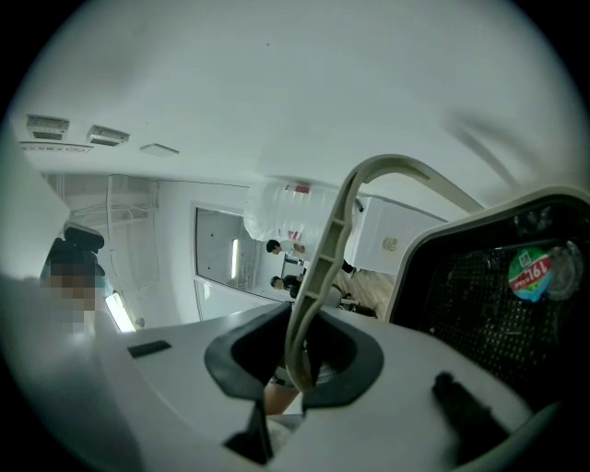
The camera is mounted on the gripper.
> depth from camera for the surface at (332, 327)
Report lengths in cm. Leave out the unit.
7.1
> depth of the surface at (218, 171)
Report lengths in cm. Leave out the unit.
56.2
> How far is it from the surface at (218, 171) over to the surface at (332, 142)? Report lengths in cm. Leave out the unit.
59.4
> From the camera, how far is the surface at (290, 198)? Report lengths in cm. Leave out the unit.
54.2
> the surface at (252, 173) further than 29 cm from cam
yes
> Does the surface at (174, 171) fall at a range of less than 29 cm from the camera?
no
